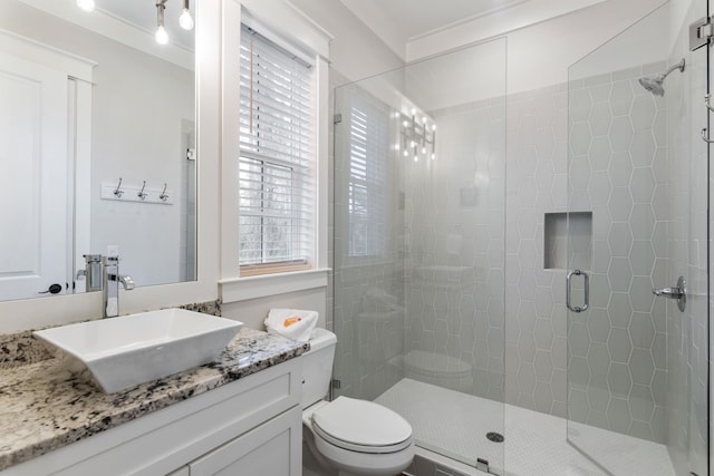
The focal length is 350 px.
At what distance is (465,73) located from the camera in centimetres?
198

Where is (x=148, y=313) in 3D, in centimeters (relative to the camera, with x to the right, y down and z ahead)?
(-72, 26, 121)

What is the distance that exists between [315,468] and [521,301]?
5.50ft

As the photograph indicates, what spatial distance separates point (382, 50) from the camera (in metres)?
2.68

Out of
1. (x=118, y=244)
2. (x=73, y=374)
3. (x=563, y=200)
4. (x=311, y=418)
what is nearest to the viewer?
(x=73, y=374)

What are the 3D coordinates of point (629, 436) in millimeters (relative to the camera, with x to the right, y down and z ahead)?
(1431, 1042, 1844)

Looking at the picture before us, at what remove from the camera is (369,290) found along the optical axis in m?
2.34

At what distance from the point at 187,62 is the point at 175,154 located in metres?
0.39

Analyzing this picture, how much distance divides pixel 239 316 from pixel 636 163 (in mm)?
2208

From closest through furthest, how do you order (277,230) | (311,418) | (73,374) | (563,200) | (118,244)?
(73,374) < (118,244) < (311,418) < (277,230) < (563,200)

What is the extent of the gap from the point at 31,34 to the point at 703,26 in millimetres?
2369

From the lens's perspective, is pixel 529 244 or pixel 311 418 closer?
pixel 311 418

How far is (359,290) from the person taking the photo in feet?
7.61

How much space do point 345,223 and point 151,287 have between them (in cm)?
122

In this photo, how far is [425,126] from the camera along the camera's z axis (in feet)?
7.20

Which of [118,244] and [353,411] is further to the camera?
[353,411]

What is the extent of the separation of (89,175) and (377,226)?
155cm

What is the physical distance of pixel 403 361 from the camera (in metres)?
2.32

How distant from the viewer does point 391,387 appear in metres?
2.30

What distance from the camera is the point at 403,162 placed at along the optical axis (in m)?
2.29

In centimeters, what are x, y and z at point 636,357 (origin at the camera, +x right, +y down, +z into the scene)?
(150, 64, 189)

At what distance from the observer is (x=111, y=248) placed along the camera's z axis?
1242 millimetres

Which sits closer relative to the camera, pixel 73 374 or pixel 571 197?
pixel 73 374
